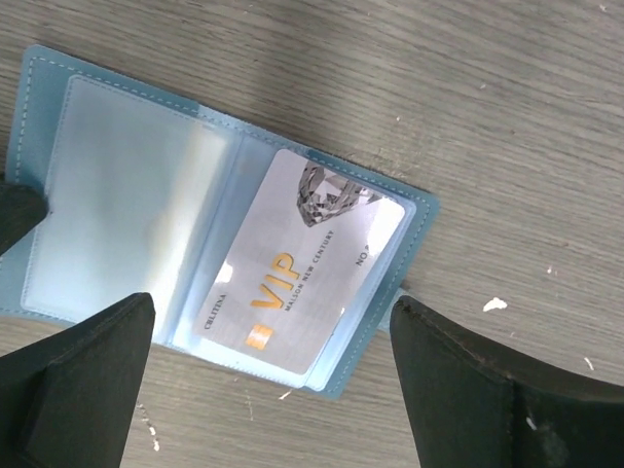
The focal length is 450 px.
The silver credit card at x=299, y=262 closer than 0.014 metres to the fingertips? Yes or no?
no
